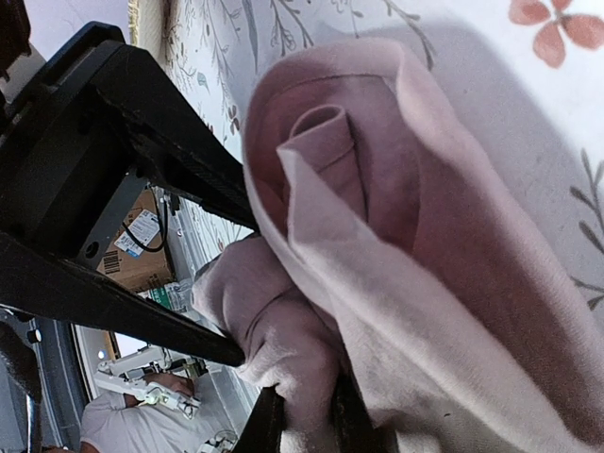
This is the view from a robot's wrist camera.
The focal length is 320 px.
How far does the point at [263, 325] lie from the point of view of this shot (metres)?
approximately 0.083 m

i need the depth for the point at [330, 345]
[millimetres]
approximately 82 mm

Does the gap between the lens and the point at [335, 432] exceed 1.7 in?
yes

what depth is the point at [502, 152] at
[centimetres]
approximately 4.2 cm

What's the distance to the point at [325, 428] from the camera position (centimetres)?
approximately 6.3 cm

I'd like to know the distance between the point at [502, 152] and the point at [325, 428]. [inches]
approximately 2.6 in

